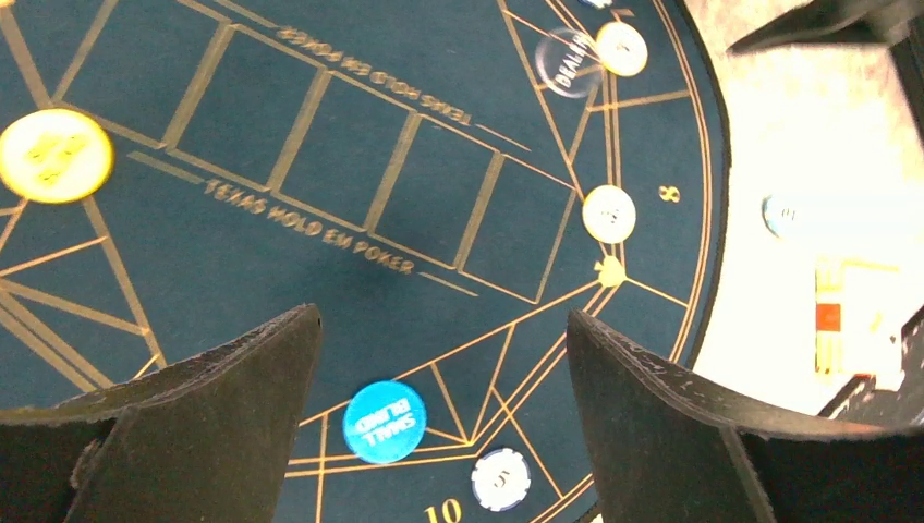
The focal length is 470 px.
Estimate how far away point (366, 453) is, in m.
0.29
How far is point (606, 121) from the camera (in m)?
0.35
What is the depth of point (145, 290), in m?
0.27
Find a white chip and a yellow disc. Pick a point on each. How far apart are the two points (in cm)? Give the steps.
White chip: pixel (501, 479), depth ≈ 30.9 cm
Yellow disc: pixel (56, 146), depth ≈ 25.7 cm
Gap in the image plane ≈ 32.6 cm
Depth gap = 30.9 − 25.7 = 5.2 cm
Total distance = √(gap in the image plane² + depth gap²) = √(32.6² + 5.2²) = 33.0 cm
